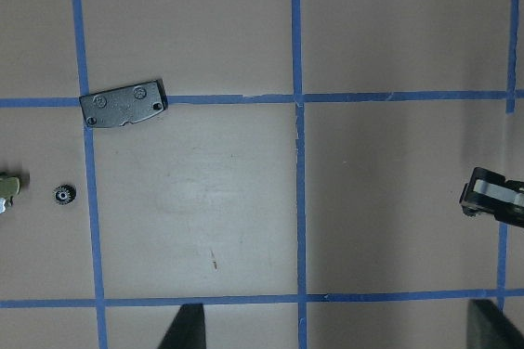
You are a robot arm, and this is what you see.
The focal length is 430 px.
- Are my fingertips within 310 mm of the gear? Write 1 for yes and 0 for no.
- 0
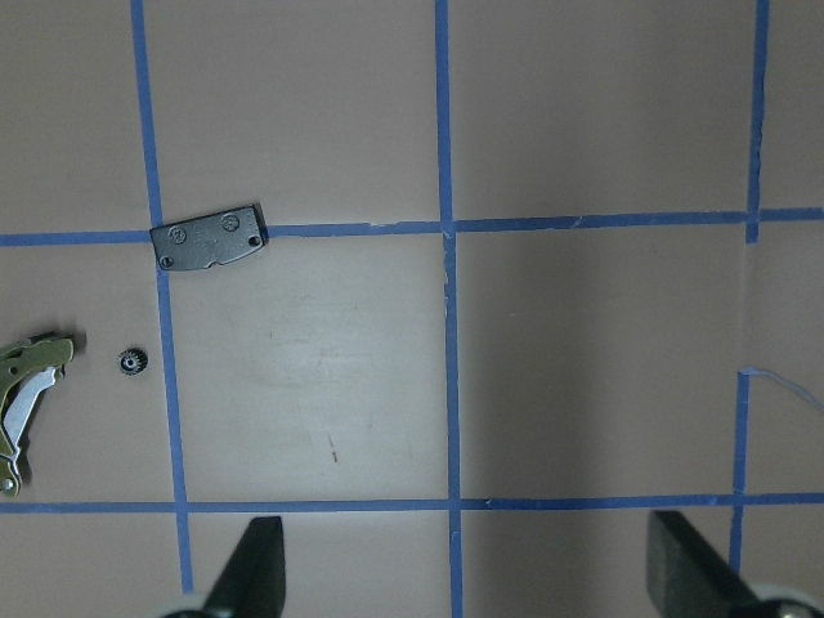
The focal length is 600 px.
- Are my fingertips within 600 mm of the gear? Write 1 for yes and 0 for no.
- 1
